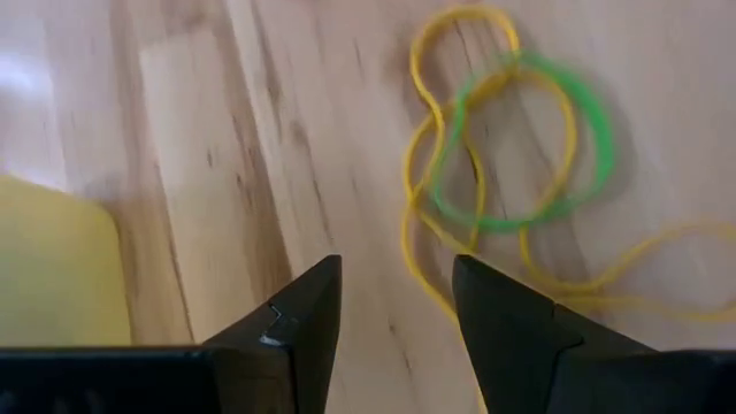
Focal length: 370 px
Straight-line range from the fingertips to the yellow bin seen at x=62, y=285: 11 cm.
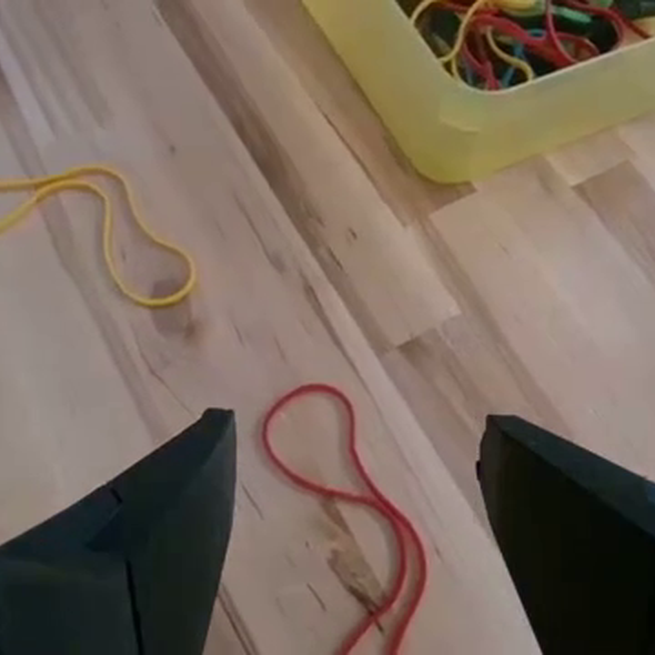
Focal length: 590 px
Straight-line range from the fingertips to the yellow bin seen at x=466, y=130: 17 cm.
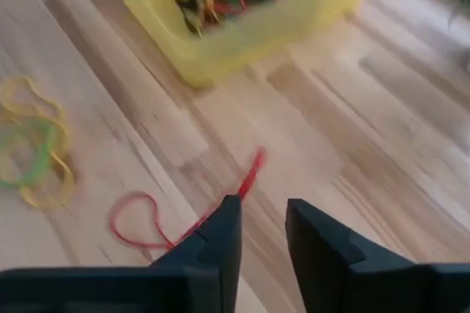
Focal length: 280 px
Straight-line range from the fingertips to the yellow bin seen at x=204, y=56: 17 cm.
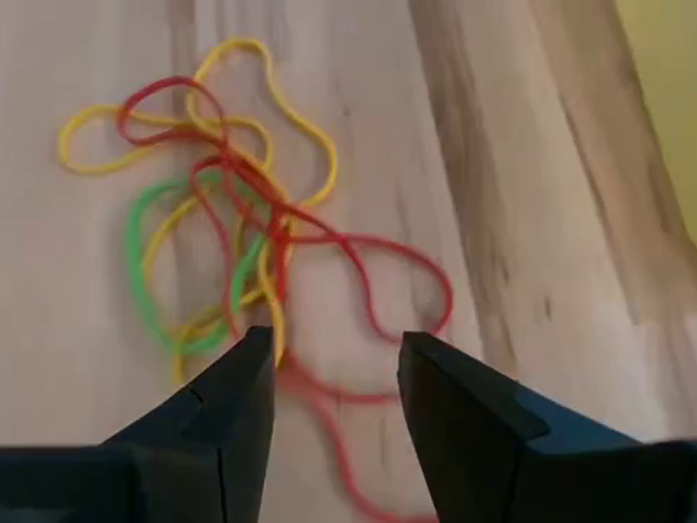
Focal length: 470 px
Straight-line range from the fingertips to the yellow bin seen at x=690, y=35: 17 cm.
